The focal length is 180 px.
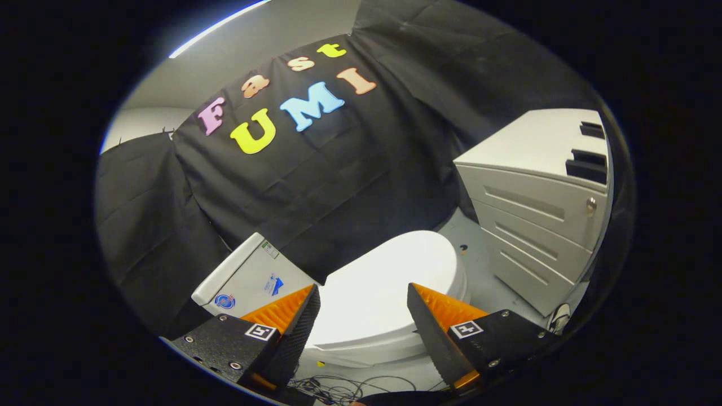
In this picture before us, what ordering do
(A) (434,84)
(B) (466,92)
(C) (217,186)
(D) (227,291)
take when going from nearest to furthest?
(D) (227,291) → (B) (466,92) → (A) (434,84) → (C) (217,186)

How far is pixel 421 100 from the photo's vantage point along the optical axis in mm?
901

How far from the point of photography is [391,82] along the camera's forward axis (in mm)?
968

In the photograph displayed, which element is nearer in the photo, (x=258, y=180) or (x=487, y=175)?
(x=487, y=175)

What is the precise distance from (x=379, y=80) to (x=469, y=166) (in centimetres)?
114.0

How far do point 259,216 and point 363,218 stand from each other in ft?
2.179

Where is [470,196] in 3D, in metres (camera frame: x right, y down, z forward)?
(0.278, -0.043, 0.436)

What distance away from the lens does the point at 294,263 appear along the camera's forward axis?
1.098 m

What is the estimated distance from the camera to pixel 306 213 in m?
1.072

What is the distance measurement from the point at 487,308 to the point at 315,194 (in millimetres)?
1072

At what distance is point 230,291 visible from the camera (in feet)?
0.940

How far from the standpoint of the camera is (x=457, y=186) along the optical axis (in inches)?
44.45

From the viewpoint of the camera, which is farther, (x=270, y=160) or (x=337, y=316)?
(x=270, y=160)

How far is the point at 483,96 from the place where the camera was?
1.822 ft

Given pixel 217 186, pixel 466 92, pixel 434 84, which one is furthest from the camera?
pixel 217 186

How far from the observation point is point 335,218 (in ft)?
3.587

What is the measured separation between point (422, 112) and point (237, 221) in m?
1.449

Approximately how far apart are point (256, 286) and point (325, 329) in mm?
202

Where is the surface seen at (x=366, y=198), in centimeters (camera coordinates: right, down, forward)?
(0.5, -8.4, 108.9)

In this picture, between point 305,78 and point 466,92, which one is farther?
point 305,78

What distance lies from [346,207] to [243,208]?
2.227 ft

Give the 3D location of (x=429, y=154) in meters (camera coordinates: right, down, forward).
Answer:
(0.411, -0.419, 1.098)

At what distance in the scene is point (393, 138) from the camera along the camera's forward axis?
105.3 cm
